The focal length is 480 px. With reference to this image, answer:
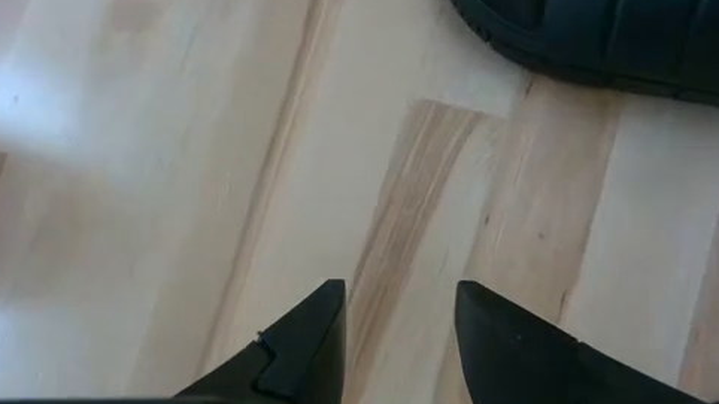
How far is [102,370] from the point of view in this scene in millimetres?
215

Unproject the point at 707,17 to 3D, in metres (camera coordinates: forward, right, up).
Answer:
(0.156, 0.112, 0.059)

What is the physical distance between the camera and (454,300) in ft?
0.642

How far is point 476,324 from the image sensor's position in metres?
0.091

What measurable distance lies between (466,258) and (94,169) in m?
0.181

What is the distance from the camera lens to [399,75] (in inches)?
8.57

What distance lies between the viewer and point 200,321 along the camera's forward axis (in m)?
0.212

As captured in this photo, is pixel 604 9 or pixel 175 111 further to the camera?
pixel 175 111

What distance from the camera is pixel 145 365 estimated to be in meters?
0.212

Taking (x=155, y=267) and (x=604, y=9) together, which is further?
(x=155, y=267)

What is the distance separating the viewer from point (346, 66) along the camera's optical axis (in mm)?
223

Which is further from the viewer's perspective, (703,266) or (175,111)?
(175,111)

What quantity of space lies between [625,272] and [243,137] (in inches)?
6.74

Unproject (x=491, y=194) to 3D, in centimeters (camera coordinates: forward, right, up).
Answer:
(20.1, 5.5, 0.3)

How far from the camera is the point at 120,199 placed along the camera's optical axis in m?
0.229

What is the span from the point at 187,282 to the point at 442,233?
115 mm

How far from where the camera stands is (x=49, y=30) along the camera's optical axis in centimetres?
25.5

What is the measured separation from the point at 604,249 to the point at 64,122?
0.846ft

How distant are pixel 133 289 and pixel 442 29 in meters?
0.184

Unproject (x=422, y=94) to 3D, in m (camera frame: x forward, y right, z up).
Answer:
(0.214, 0.028, 0.047)
